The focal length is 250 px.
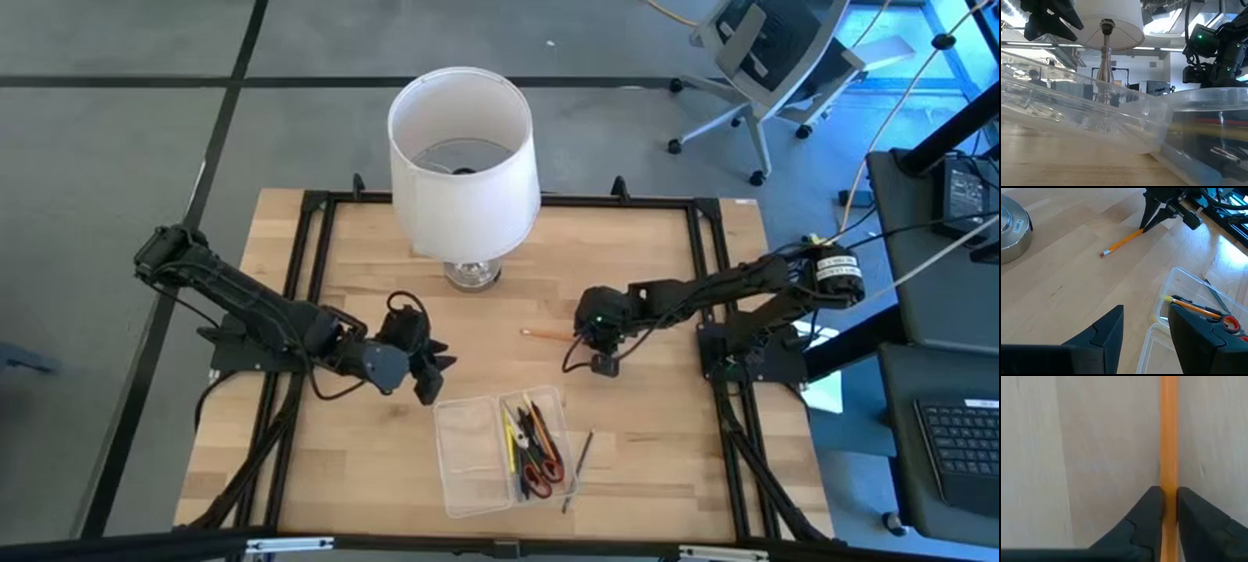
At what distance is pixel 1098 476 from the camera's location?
0.344ft

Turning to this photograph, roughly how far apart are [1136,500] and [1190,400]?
47 millimetres

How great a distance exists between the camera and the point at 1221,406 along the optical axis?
3.85 inches

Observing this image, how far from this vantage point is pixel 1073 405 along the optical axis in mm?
106

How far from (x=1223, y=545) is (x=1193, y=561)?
0.080 ft

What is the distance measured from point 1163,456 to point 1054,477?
47 mm

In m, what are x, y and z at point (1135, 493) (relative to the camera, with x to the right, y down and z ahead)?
(0.005, 0.010, 0.103)

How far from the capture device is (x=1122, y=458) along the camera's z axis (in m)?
0.103

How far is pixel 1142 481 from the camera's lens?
10.2cm

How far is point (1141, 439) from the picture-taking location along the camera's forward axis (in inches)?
4.03

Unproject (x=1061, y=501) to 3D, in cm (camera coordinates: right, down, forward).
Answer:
(-2.6, 1.4, 10.7)

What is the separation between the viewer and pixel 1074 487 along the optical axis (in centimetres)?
10.6

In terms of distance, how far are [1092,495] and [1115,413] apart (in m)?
0.036

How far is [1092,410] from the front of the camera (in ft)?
0.345

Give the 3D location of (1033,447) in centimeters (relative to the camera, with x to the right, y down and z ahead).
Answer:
(-3.9, -0.9, 10.9)

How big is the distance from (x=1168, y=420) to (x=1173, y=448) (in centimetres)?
1.2

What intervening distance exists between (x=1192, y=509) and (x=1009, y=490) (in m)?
0.078

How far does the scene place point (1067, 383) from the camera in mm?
107
